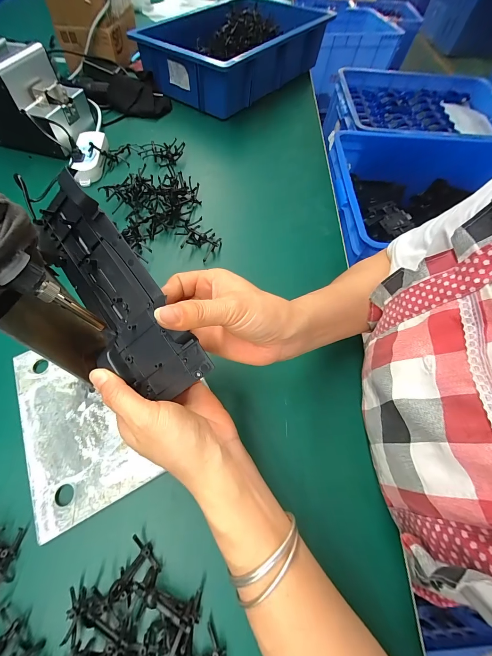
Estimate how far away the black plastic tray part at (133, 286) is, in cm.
21.0
